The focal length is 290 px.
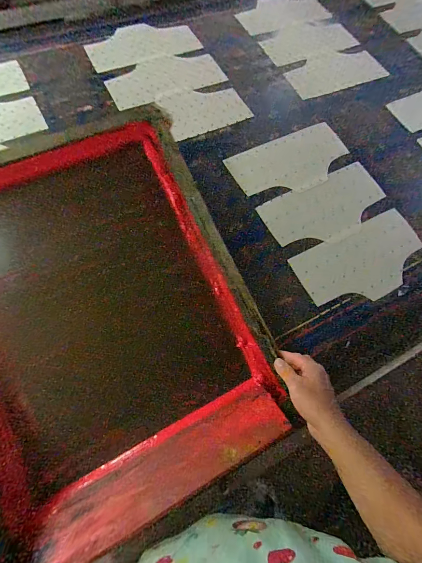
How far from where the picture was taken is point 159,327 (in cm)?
60.2

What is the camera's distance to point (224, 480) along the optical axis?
0.43 m

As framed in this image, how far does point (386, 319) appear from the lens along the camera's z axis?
0.61 m

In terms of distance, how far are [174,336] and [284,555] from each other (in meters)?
0.37

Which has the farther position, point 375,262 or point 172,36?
point 172,36

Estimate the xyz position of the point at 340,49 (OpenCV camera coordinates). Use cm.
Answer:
(42.3, -75.7, 95.1)

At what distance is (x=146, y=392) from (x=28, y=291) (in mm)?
292

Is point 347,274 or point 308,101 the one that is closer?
point 347,274

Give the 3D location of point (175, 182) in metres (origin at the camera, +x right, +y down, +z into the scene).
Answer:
(-0.075, -0.208, 0.611)

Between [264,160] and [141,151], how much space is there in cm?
31.2

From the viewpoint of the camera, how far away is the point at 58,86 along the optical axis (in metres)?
0.79

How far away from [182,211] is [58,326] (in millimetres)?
329

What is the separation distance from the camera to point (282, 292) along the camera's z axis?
2.044 ft

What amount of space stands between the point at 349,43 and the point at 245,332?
3.422 ft

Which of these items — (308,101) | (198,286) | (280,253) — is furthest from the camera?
(308,101)

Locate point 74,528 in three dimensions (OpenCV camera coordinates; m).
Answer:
(-0.194, 0.350, 0.413)

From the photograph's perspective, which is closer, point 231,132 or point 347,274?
point 347,274

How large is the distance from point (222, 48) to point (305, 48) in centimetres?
26.7

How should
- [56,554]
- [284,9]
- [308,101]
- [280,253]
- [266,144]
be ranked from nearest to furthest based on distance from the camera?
1. [56,554]
2. [280,253]
3. [266,144]
4. [308,101]
5. [284,9]

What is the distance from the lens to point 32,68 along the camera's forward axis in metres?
0.81

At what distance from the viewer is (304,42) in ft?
3.10

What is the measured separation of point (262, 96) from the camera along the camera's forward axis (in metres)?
0.84

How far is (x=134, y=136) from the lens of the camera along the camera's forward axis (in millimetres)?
633
